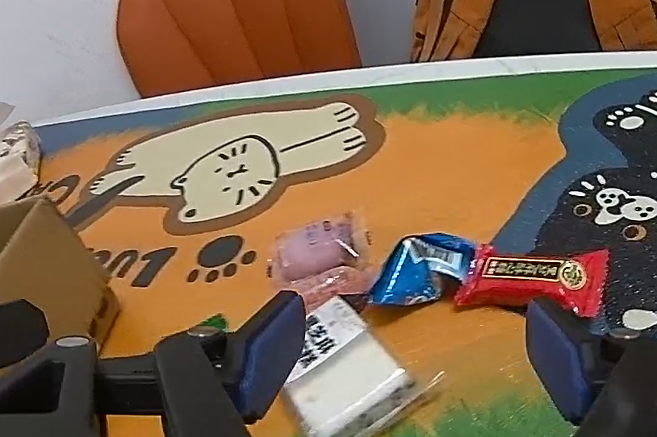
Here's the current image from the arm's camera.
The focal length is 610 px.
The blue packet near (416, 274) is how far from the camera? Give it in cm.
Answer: 29.5
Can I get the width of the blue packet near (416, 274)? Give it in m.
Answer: 0.042
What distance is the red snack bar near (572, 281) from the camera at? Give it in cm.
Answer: 26.5
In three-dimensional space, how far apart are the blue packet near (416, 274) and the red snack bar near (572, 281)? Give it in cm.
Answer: 7.7
